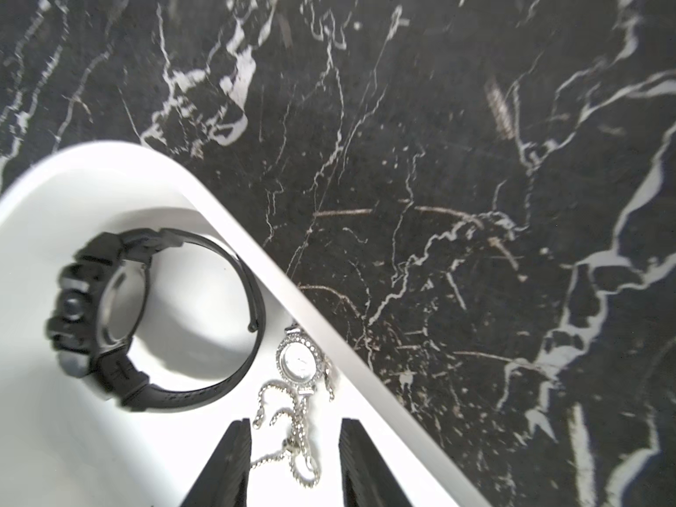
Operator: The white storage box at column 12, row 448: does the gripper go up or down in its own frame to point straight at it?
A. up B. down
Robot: B. down
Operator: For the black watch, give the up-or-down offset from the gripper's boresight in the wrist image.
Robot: 0.7 in up
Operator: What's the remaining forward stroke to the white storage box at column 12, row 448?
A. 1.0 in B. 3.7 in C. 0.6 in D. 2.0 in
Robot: A. 1.0 in
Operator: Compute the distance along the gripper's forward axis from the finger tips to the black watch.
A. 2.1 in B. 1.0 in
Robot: B. 1.0 in
